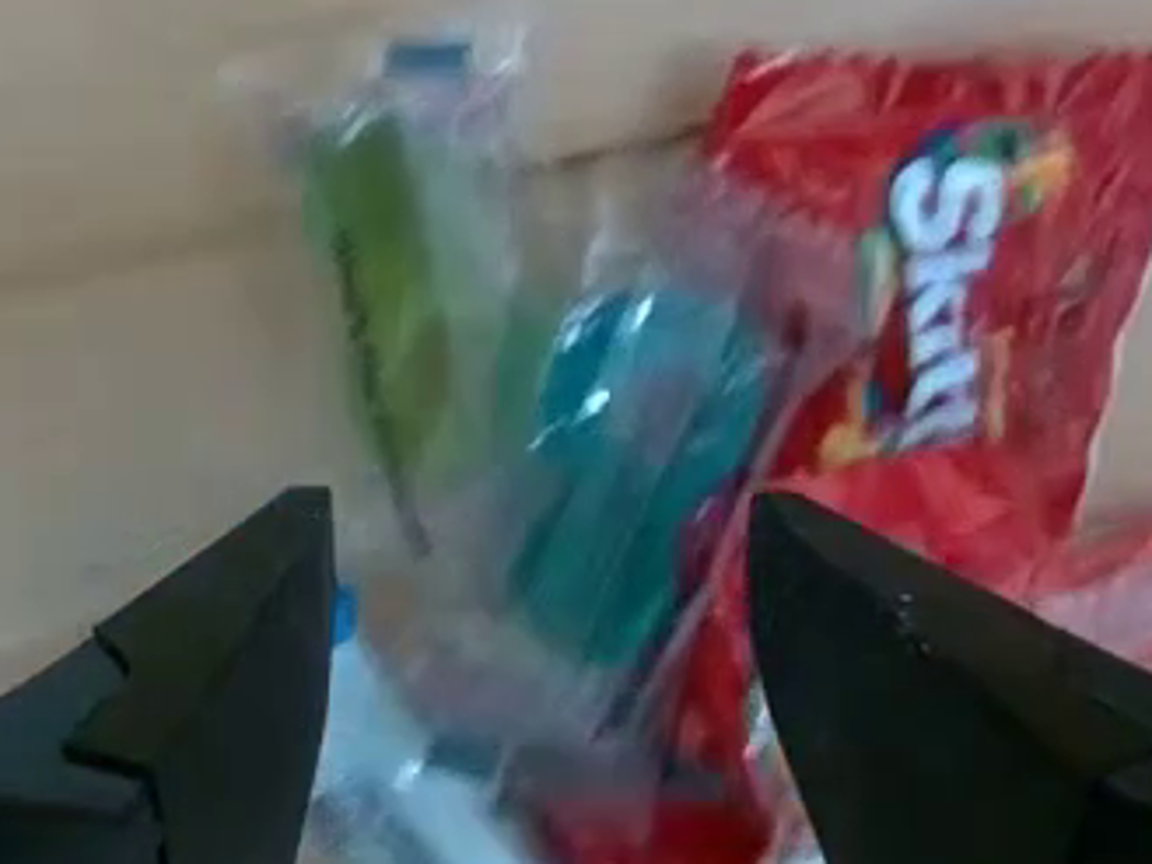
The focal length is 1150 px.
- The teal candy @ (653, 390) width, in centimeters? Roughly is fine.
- It's about 2 cm across.
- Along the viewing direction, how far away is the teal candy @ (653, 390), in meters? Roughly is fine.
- It's roughly 0.13 m from the lens.
